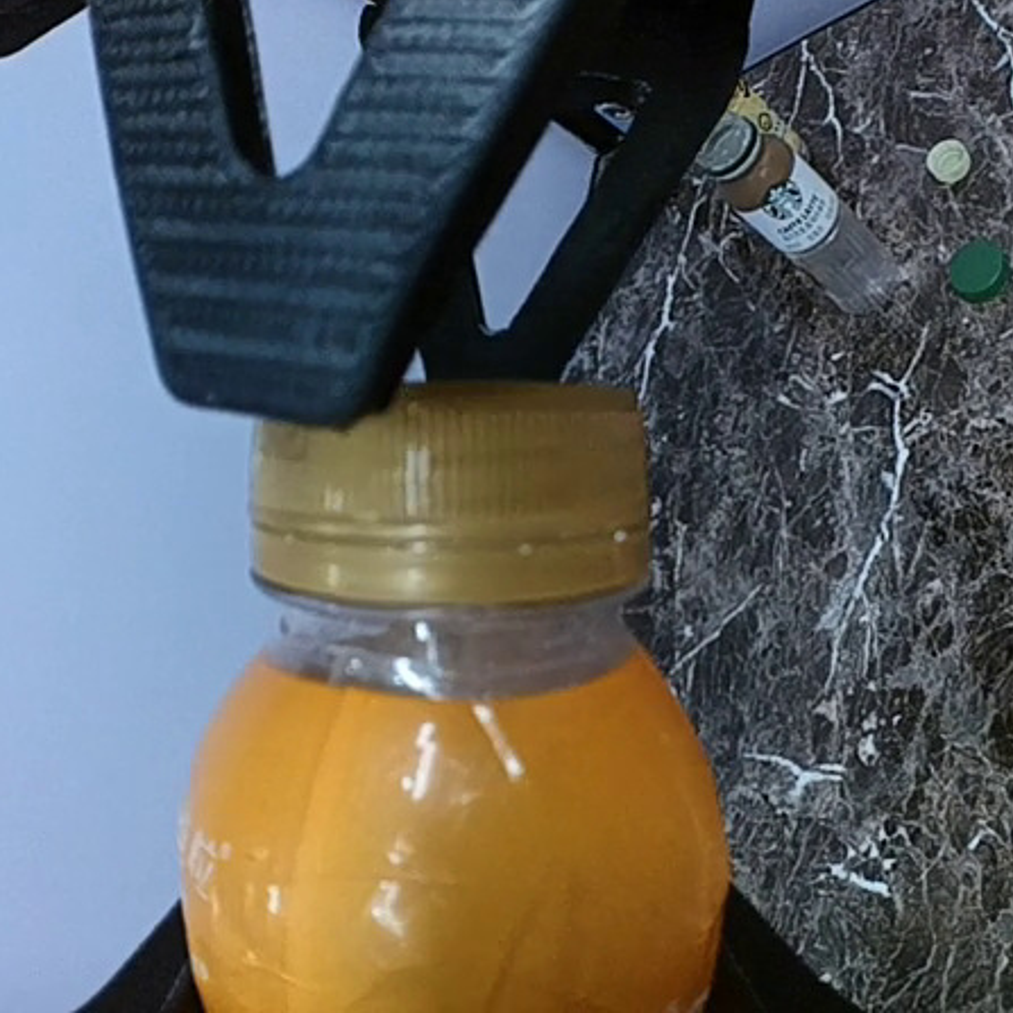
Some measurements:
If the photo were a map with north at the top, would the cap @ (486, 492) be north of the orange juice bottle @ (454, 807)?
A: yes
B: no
A
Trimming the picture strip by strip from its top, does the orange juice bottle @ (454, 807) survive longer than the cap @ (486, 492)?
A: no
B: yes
B
